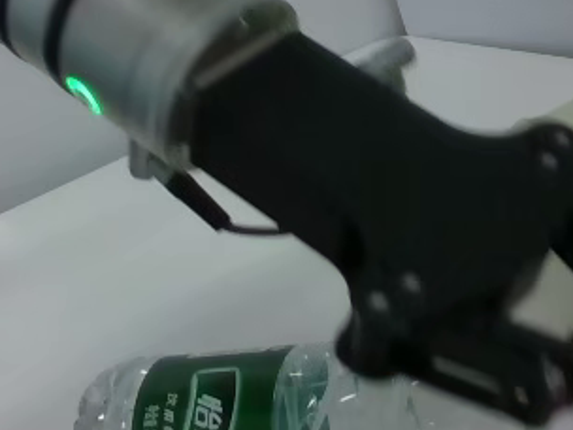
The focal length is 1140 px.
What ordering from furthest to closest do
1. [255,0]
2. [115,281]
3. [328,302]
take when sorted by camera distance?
[115,281] → [328,302] → [255,0]

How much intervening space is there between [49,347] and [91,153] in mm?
303

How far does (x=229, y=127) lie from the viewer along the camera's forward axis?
302 mm

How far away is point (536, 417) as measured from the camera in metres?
0.270

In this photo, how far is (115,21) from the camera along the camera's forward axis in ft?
1.029

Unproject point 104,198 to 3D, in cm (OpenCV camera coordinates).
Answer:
(-12.6, -1.1, 78.7)

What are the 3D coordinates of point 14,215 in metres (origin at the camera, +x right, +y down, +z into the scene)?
(-0.195, 0.001, 0.813)

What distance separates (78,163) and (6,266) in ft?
0.533

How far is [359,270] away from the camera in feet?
0.933

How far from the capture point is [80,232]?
73.8 centimetres

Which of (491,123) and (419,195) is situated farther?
(491,123)

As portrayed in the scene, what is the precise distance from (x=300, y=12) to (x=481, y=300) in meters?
0.653

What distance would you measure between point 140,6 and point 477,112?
431 millimetres

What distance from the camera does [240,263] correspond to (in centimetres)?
61.4

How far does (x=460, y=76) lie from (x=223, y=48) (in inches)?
19.65

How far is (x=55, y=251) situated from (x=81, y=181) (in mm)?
125

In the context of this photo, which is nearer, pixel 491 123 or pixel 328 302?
pixel 328 302

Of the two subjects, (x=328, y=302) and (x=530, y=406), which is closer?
(x=530, y=406)

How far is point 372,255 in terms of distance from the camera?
0.280 m

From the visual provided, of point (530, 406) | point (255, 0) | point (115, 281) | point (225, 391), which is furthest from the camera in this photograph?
point (115, 281)

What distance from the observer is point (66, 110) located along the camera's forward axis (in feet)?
2.800

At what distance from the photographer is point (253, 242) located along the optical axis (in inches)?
25.03

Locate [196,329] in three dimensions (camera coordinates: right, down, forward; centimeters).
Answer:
(-4.4, 5.6, 55.9)
